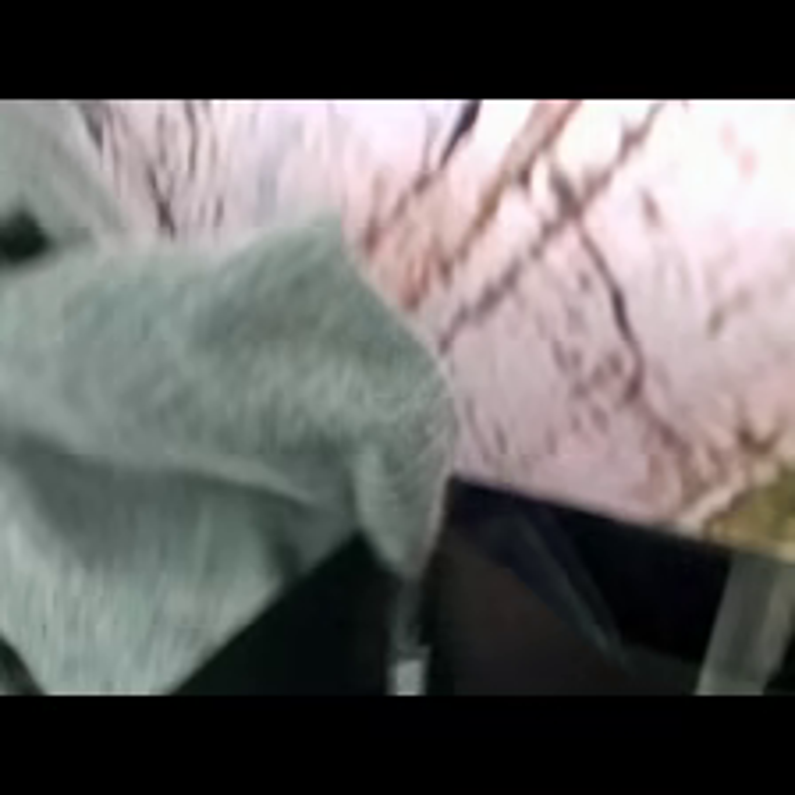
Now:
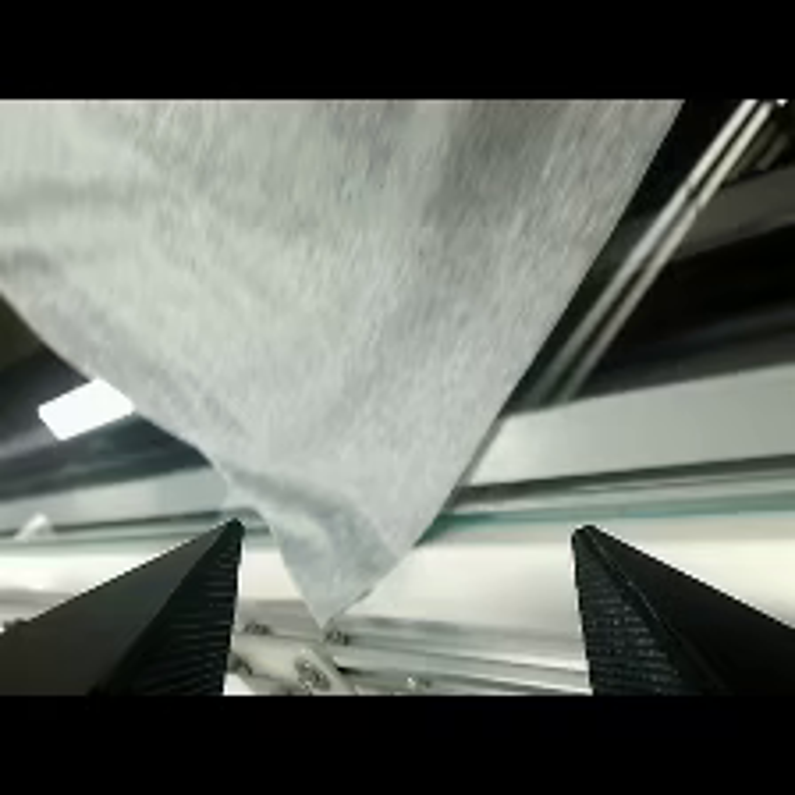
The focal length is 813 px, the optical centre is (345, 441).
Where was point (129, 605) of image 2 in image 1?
on the gripper
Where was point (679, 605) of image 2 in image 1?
on the gripper
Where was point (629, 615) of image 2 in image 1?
on the gripper
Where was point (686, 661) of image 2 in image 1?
on the gripper
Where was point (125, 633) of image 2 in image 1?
on the gripper
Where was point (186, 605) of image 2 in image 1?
on the gripper
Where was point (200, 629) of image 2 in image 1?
on the gripper
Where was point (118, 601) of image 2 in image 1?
on the gripper
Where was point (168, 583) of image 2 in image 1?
on the gripper
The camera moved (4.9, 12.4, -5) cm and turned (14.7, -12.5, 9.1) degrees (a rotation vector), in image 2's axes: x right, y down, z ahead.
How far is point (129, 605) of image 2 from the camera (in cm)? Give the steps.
Same point in image 1: it moves with the camera, so can't triangulate
Estimated depth ≈ 13.2 cm
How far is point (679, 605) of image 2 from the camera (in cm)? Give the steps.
Same point in image 1: it moves with the camera, so can't triangulate
Estimated depth ≈ 13.4 cm
